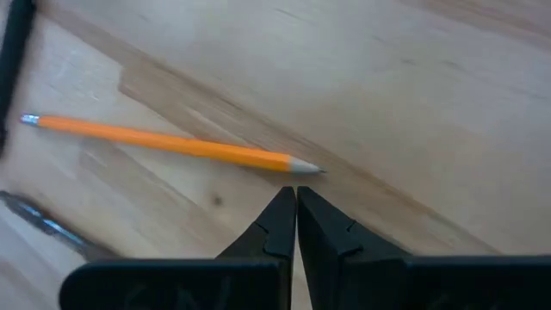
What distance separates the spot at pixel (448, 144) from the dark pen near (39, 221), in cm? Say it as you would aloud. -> Twenty-four centimetres
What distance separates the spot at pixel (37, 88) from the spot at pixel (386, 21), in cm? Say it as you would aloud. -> Nineteen centimetres
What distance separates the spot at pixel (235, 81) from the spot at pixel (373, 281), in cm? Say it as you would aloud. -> Nine centimetres
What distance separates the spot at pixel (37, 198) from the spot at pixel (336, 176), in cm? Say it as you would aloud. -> Twenty-one centimetres
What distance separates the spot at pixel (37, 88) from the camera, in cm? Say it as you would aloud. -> Sixteen centimetres
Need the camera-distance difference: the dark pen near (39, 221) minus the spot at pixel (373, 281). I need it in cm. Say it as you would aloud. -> Fourteen centimetres
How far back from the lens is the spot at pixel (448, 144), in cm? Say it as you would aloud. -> Nine centimetres
